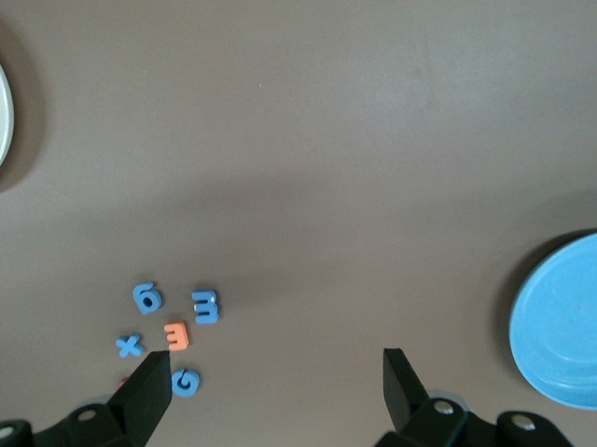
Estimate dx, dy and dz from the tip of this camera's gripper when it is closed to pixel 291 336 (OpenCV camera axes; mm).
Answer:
(1, 64, 236)

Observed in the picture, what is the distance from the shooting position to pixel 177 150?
0.356 metres

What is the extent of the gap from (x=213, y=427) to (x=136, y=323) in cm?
15.8

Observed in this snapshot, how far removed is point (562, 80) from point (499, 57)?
64mm

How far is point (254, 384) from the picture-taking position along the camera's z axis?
1.360 feet

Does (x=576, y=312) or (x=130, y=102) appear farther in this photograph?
(x=576, y=312)

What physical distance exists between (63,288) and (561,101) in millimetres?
542

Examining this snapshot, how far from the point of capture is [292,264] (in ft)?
1.248

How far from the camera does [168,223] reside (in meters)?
0.373

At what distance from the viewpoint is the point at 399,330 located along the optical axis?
1.294ft

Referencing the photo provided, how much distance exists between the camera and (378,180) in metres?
0.358

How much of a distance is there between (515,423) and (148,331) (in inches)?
15.32

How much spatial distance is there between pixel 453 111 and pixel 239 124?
20.6cm

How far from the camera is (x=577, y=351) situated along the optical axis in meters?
0.388

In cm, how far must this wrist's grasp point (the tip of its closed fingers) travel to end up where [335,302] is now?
23.1

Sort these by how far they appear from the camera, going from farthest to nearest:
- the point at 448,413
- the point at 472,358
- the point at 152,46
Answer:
1. the point at 472,358
2. the point at 152,46
3. the point at 448,413

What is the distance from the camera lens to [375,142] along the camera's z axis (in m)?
0.350

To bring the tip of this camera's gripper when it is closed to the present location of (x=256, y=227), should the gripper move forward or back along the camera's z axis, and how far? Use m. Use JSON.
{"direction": "forward", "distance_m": 0.208}

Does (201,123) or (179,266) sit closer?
(201,123)

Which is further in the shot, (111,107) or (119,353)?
(119,353)

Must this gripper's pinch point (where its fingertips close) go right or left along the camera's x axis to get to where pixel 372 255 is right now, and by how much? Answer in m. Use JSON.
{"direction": "right", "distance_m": 0.086}

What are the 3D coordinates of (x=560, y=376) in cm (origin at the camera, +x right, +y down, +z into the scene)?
(28.3, 16.6, 39.0)

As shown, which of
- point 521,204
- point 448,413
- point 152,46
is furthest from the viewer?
point 521,204

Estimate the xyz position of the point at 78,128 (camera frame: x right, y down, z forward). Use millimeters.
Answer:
(-219, -96, 354)

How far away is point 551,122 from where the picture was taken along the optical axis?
341 mm

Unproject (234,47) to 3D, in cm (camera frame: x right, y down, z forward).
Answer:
(-6.1, -16.5, 33.4)

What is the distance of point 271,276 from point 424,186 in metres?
0.181
